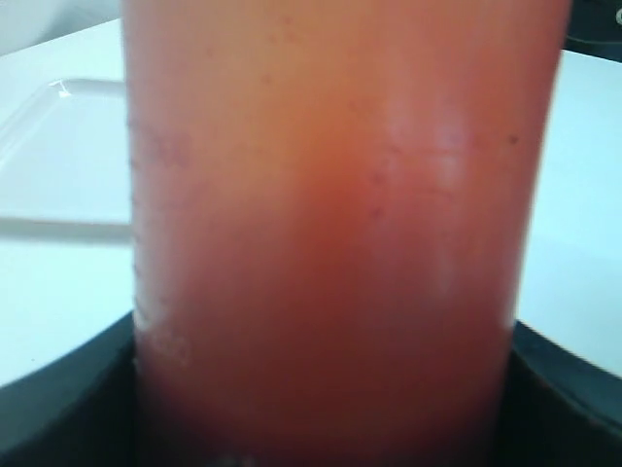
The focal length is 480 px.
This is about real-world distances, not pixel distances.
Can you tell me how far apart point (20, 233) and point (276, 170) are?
274mm

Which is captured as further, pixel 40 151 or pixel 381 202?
pixel 40 151

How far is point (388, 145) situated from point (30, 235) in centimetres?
28.0

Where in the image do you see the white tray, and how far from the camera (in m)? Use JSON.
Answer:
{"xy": [59, 223], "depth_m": 0.293}

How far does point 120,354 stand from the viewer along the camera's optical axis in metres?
0.085

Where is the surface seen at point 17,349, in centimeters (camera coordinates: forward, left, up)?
(22.2, 13.4, -6.3)

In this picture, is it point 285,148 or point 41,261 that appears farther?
point 41,261

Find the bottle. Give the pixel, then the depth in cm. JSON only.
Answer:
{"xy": [330, 213], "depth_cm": 6.6}

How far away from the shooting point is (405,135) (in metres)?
0.065

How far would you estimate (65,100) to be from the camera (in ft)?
1.369

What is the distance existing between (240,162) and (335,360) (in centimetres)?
3.2

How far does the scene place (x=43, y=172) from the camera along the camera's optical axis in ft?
1.090

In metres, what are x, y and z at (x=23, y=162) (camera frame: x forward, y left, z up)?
(0.339, 0.200, 0.034)

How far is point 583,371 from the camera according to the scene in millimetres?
82

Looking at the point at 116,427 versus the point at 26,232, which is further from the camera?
the point at 26,232

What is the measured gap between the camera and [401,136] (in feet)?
0.214

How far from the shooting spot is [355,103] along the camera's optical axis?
63 millimetres

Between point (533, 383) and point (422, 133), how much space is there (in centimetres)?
4.7

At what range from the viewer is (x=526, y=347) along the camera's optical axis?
0.089 meters
